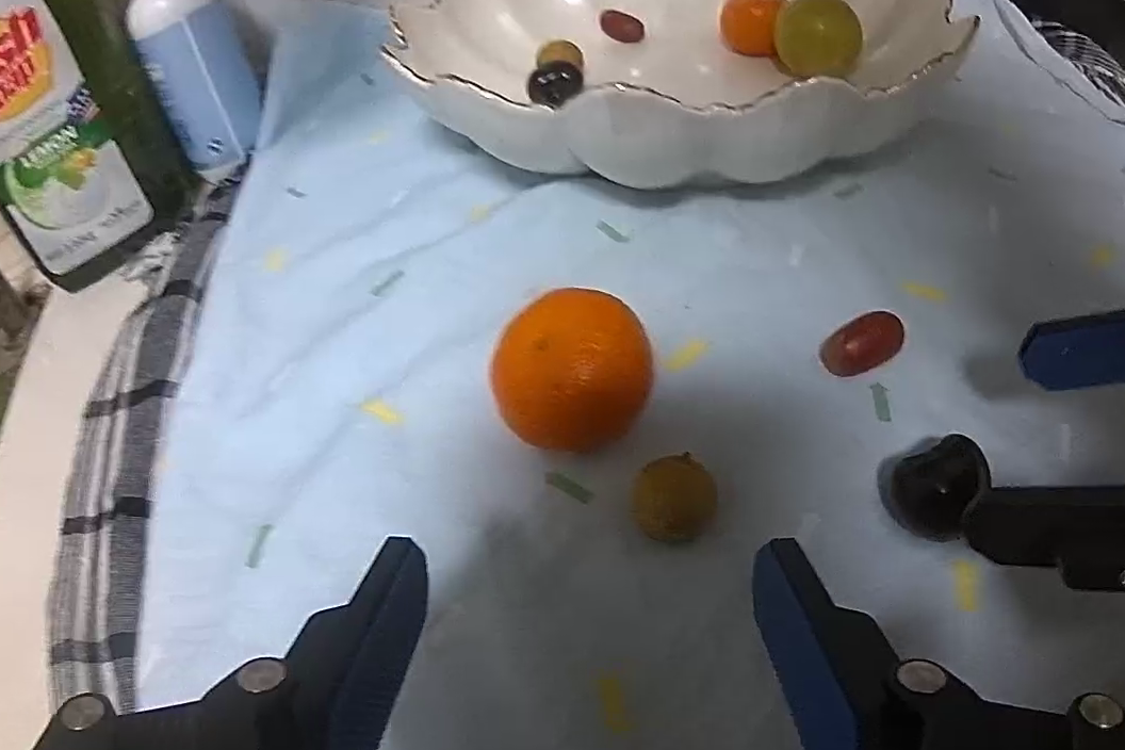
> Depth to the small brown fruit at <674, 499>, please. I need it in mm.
158 mm
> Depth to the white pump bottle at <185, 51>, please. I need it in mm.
271 mm
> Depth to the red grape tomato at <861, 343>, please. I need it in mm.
188 mm
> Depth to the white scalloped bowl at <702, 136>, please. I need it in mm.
203 mm
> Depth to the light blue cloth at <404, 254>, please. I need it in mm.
253 mm
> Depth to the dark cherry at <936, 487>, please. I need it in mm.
144 mm
